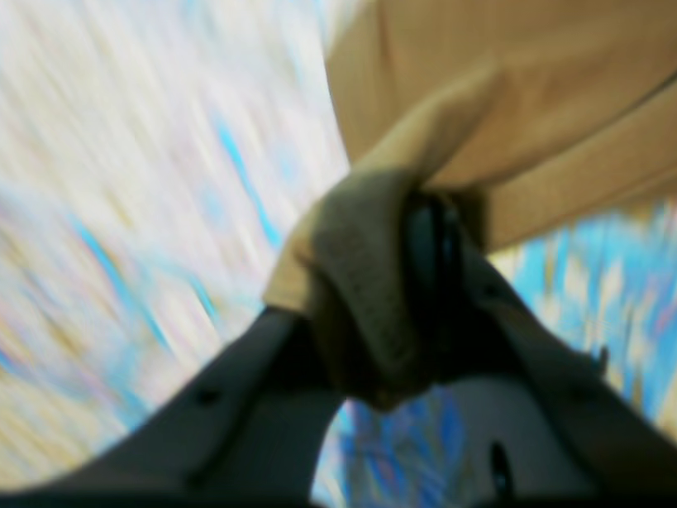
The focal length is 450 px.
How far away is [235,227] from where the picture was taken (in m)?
0.234

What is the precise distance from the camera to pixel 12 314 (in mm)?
267

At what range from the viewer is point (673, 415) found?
8.04 inches

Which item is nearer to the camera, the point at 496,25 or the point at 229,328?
the point at 496,25

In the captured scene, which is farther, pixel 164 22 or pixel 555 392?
pixel 164 22

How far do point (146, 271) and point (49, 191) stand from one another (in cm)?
6.3

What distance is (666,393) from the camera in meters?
0.204

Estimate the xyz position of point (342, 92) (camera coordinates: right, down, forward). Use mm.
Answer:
(3, -74, 207)

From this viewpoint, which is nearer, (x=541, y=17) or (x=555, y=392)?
(x=555, y=392)

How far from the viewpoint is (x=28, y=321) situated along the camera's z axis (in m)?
0.266

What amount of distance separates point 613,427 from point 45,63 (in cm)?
27.9

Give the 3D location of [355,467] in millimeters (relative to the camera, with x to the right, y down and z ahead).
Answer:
(10, 115, 243)

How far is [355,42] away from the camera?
0.199m

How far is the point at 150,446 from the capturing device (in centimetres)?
6.0

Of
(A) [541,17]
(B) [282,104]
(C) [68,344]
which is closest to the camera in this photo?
(A) [541,17]

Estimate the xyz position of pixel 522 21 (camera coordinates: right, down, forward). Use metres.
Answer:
(0.075, -0.095, 0.174)

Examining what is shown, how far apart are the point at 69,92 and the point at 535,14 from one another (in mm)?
219

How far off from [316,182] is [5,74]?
0.528ft

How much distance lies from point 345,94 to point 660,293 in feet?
0.587

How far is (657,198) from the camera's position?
189 millimetres

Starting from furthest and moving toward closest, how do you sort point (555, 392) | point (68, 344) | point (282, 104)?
point (68, 344) > point (282, 104) > point (555, 392)

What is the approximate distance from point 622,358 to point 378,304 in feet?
0.571

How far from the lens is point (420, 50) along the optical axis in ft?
0.612
